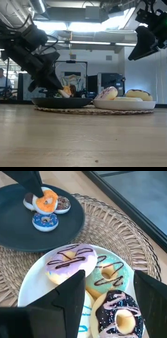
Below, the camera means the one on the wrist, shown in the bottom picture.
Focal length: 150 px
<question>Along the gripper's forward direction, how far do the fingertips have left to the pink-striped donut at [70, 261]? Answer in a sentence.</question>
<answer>The fingertips would draw level with the pink-striped donut at [70, 261] after a forward move of 10.0cm.</answer>
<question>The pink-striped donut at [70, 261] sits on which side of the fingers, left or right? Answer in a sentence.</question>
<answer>In this image, the pink-striped donut at [70, 261] sits on the gripper's left.</answer>
